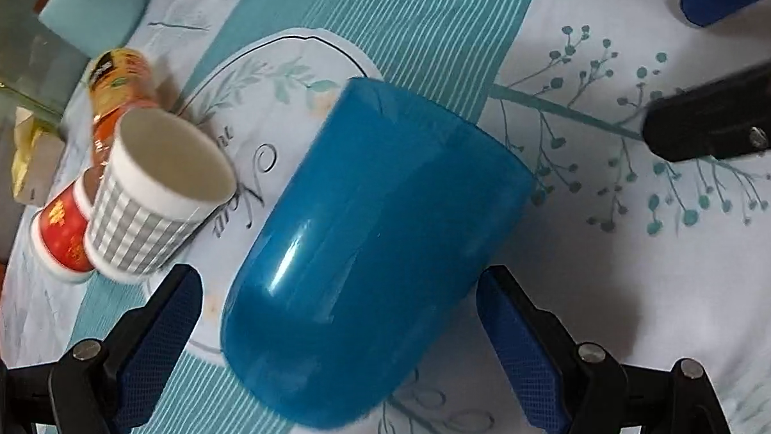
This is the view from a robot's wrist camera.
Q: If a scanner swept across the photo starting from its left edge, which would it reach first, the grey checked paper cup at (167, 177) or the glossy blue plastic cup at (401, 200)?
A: the grey checked paper cup
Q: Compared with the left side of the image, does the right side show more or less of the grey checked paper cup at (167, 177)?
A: less
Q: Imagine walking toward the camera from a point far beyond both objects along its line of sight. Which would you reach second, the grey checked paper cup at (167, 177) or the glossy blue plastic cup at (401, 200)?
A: the glossy blue plastic cup
